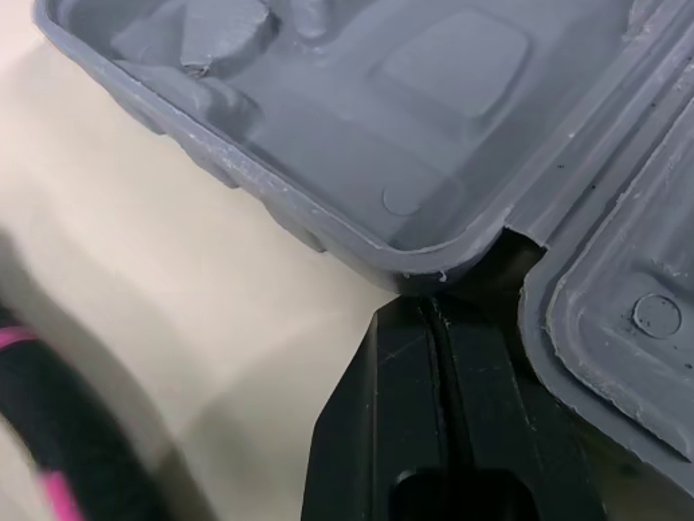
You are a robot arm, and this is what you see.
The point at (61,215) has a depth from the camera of 4.7 inches.
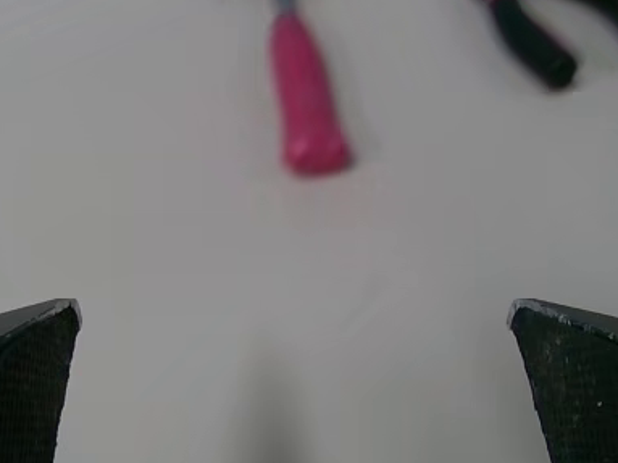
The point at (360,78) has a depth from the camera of 10.2 inches.
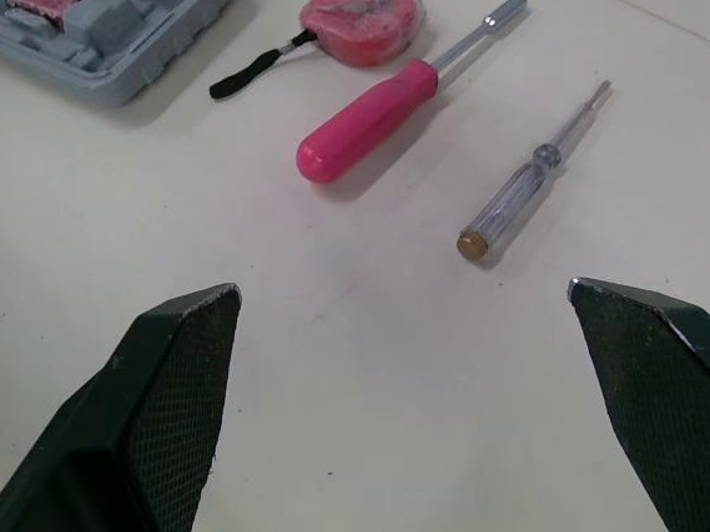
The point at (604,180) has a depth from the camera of 8.6 inches.
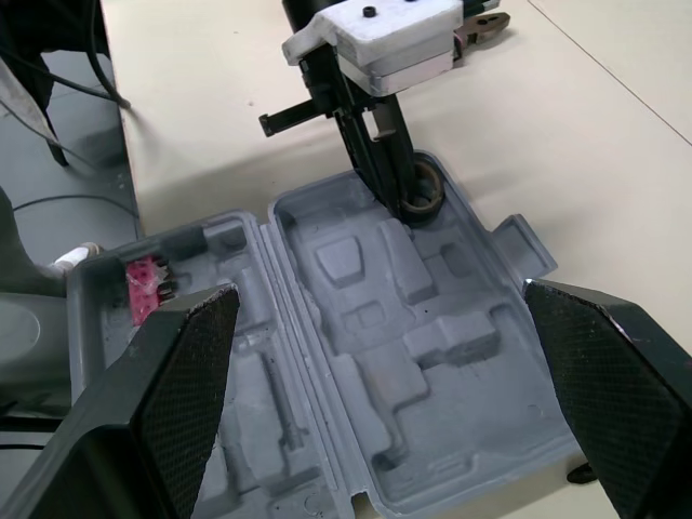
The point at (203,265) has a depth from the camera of 10.7 inches.
